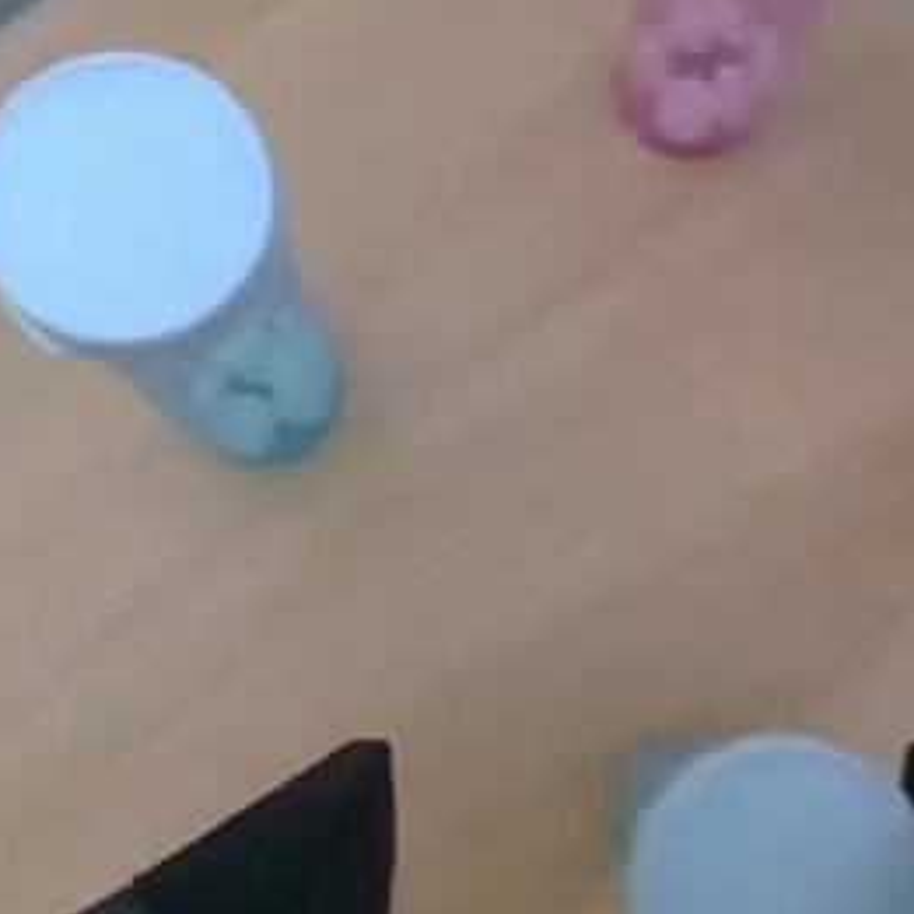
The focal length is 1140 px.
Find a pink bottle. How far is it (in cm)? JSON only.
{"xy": [709, 96], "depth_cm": 15.3}
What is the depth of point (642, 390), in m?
0.156
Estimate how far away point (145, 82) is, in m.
0.096
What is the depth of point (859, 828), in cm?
8.9
